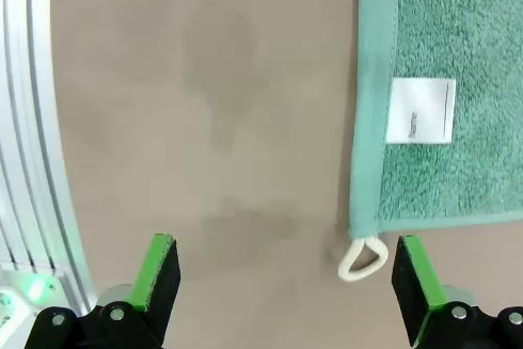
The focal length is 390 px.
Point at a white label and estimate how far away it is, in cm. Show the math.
Position in the image: (422, 110)
Edge pixels: (419, 143), (422, 76)
Apparent span = √((422 − 419)² + (143 − 76)²) = 67 px
Actual span ≈ 3.2 cm
Depth = focal length × actual span / apparent span = 390 × 3.2 / 67 = 18.6 cm
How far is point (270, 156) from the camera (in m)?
0.181
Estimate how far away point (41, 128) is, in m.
0.310
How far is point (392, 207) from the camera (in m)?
0.191
